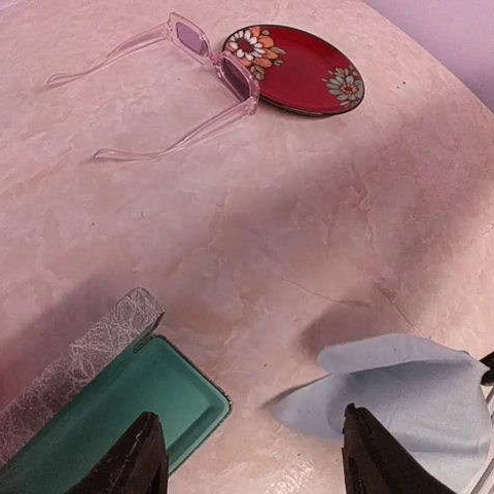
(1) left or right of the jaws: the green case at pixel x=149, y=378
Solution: left
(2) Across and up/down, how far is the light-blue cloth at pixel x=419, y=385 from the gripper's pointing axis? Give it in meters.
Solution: 0.088 meters to the right, 0.052 meters down
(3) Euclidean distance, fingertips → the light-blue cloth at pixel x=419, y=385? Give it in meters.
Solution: 0.117 meters
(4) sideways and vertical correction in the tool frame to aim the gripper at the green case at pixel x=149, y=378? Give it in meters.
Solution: 0.061 meters to the left, 0.072 meters down
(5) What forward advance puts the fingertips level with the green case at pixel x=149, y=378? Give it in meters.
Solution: 0.085 meters
